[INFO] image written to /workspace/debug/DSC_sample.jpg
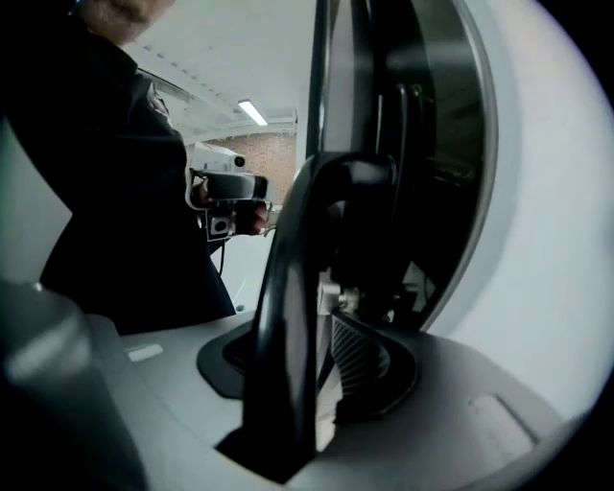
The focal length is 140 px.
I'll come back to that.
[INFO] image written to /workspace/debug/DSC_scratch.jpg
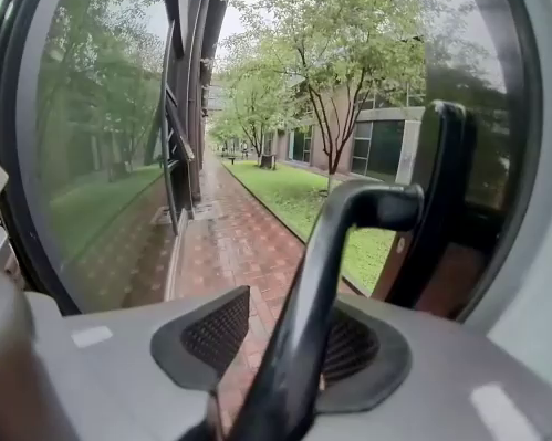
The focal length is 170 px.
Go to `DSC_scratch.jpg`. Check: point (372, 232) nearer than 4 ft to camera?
No
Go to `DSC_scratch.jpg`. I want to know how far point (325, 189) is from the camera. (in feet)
13.2 ft
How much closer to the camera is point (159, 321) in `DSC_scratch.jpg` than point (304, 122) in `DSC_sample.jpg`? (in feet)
6.2 ft
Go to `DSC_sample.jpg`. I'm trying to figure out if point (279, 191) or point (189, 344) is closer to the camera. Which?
Point (189, 344)
